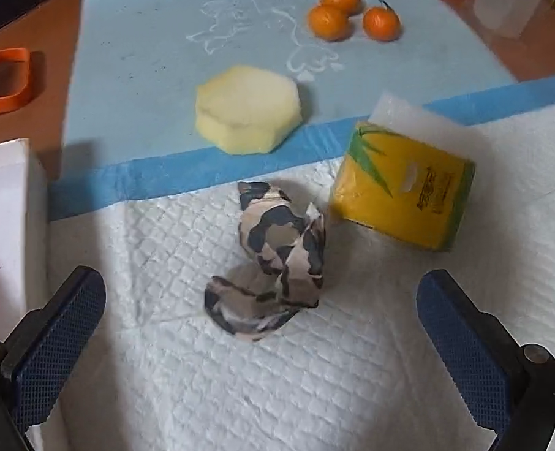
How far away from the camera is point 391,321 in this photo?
0.628 ft

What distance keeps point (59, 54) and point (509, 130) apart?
401 millimetres

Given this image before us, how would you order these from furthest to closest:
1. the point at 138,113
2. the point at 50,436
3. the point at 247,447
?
the point at 138,113, the point at 247,447, the point at 50,436

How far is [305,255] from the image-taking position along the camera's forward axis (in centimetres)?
15.8

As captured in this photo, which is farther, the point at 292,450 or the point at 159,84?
the point at 159,84

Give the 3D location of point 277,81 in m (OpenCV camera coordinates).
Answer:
(0.001, -0.094, 0.235)

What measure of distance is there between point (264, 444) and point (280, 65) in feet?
0.849

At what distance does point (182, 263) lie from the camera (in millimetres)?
201

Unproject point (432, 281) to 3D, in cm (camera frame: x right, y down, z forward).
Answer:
(4.4, 1.7, 10.1)

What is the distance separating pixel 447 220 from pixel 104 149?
21.8 cm

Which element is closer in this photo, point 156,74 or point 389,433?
point 389,433

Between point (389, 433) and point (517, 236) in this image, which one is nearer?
point (389, 433)

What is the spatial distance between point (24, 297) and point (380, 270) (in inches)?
7.19

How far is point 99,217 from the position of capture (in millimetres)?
207

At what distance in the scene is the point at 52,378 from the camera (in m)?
0.074

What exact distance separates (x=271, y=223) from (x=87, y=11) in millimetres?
307

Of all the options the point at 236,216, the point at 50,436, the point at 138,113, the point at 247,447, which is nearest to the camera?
the point at 50,436

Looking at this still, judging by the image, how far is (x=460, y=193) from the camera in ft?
0.614

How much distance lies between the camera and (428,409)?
170mm

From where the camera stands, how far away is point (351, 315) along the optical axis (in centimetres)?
19.3

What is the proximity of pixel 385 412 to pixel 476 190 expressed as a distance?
155 millimetres

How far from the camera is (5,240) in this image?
19.3cm

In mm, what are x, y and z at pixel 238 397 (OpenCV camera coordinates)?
(-18, 85, 171)
